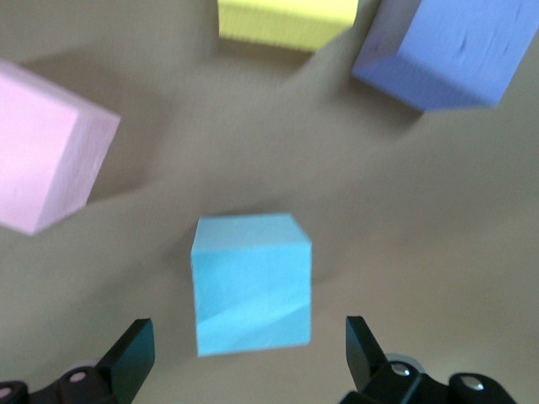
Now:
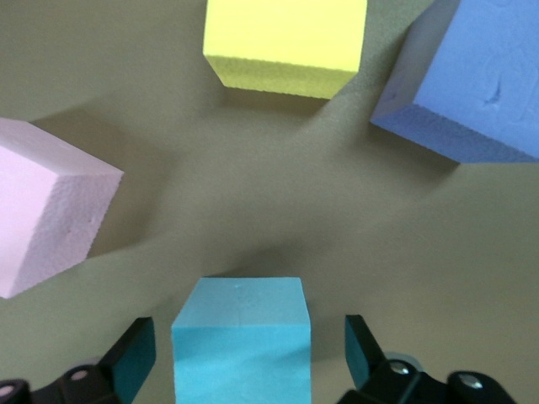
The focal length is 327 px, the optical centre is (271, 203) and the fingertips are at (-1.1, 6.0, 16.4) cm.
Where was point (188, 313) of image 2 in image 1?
[201, 243]
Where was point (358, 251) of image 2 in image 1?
[338, 190]
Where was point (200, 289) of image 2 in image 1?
[203, 226]
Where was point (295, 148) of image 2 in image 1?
[285, 96]
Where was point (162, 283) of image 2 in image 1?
[162, 225]
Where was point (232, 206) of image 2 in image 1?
[226, 151]
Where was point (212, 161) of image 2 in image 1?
[208, 107]
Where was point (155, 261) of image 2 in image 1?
[154, 205]
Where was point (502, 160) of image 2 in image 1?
[459, 107]
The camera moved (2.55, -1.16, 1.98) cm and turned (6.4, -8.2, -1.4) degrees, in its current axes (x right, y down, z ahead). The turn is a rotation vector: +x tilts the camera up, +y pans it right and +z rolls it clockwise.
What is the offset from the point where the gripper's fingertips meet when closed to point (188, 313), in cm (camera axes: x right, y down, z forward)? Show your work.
Same point in image 1: (201, 243)
Lens distortion: small
Corrected for the turn = (201, 243) rotated by (-6.4, 8.2, 1.4) degrees = (247, 278)
Shift in x = 247 − 188 = 59 px
Pixels from centre = 247 − 271 = -24 px
Depth = (focal length × move right − pixels from centre × move ahead) ÷ shift = (327 × 2.55 − (-24) × 1.98) ÷ 59 = (833.85 − (-47.52)) ÷ 59 = 881.37 ÷ 59 = 14.9 cm
Right of the camera = (x − centre x) × depth ÷ focal length = (188 − 271) × 14.9 ÷ 327 = -3.8 cm
Down from the camera = (y − centre y) × depth ÷ focal length = (313 − 203) × 14.9 ÷ 327 = 5.0 cm
Offset = (right, down, depth) − fingertips = (-3.8, 5.0, 14.9) − (-1.1, 6.0, 16.4) = (-2.7, -1.0, -1.5) cm
Is that point where the fingertips would close? maybe
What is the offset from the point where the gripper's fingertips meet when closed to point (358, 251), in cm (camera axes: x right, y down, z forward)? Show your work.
Same point in image 1: (338, 190)
Lens distortion: small
Corrected for the turn = (338, 190) rotated by (-6.4, 8.2, 1.4) degrees = (389, 229)
Shift in x = 389 − 358 = 31 px
Pixels from centre = 389 − 271 = 118 px
Depth = (focal length × move right − pixels from centre × move ahead) ÷ shift = (327 × 2.55 − 118 × 1.98) ÷ 31 = (833.85 − 233.64) ÷ 31 = 600.21 ÷ 31 = 19.4 cm
Right of the camera = (x − centre x) × depth ÷ focal length = (358 − 271) × 19.4 ÷ 327 = 5.2 cm
Down from the camera = (y − centre y) × depth ÷ focal length = (251 − 203) × 19.4 ÷ 327 = 2.8 cm
Offset = (right, down, depth) − fingertips = (5.2, 2.8, 19.4) − (-1.1, 6.0, 16.4) = (6.3, -3.2, 3.0) cm
Is that point where the fingertips would close? no
